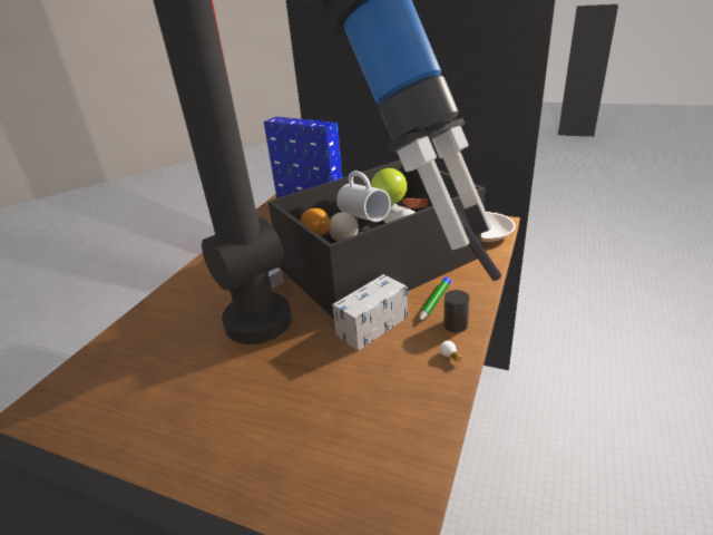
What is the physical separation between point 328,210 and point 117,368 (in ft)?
1.784

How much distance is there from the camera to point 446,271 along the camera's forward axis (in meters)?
1.065

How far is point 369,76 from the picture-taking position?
418 millimetres

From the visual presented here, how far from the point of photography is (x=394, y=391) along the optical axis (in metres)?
0.788

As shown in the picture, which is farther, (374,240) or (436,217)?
(436,217)

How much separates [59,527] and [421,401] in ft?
1.610

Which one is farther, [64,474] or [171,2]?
[171,2]

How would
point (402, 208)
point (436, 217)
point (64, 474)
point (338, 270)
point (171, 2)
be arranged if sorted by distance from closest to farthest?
point (64, 474) < point (171, 2) < point (338, 270) < point (436, 217) < point (402, 208)

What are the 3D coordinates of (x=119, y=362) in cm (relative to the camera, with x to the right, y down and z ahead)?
(-43.3, 17.4, 89.7)

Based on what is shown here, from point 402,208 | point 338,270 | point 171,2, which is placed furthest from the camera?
point 402,208

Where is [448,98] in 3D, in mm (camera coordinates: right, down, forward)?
(77, -141, 410)

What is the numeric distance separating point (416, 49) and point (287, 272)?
0.752 meters

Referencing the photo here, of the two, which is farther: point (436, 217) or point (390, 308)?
point (436, 217)

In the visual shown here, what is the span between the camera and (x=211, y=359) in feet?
2.908

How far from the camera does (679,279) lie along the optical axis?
7.418 feet

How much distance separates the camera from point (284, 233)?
40.47 inches

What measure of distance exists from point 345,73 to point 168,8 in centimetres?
90.1

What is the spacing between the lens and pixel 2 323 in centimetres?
235.0

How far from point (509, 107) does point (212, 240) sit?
0.948 m

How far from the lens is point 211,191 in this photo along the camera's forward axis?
783 mm

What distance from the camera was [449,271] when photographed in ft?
3.516

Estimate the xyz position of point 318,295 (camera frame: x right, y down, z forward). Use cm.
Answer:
(-7.8, 5.7, 98.9)

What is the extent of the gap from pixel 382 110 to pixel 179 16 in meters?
0.399
